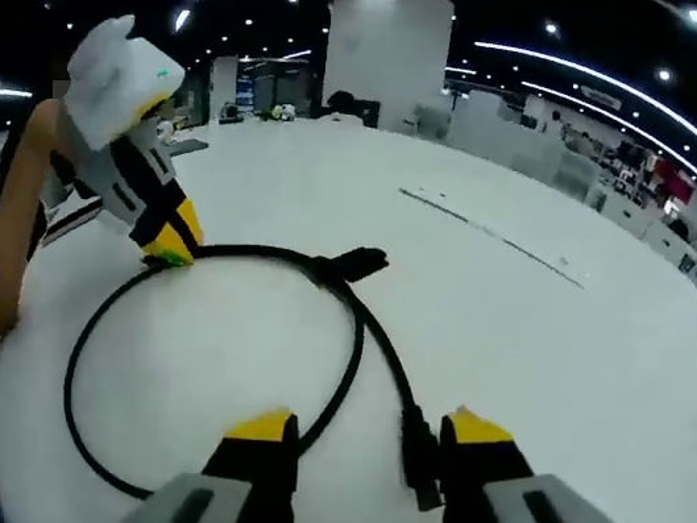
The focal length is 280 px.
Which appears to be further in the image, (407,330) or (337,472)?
(407,330)

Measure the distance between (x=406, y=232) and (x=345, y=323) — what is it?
0.484 feet

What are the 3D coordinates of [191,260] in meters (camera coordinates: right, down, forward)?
(-0.137, -0.003, 0.215)

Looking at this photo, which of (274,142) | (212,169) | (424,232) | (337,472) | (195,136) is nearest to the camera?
(337,472)

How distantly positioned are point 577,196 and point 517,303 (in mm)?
2062

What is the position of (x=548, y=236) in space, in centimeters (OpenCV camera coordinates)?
(29.3, -4.3, 33.1)

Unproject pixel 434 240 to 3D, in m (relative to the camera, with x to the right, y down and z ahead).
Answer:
(0.089, -0.023, 0.278)

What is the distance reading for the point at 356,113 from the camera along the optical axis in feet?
8.10

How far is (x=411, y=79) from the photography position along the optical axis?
245.7 centimetres

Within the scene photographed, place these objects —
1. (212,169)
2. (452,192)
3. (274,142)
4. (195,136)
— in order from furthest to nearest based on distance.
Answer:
(195,136)
(274,142)
(212,169)
(452,192)

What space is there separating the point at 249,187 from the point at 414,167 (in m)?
0.33

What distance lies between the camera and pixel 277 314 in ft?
0.58

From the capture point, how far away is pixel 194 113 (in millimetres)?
4475

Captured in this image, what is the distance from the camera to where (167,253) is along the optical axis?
7.57 inches

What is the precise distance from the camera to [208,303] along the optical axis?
0.18 m

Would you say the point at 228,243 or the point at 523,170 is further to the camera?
the point at 523,170

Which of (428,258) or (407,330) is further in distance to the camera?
(428,258)

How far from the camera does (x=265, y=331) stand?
164 mm

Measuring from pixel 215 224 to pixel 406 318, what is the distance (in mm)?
224

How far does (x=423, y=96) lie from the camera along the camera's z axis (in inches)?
101.37

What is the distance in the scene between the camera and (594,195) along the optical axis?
1.42m

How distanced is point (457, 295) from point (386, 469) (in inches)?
5.69

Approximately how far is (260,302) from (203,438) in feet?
0.33
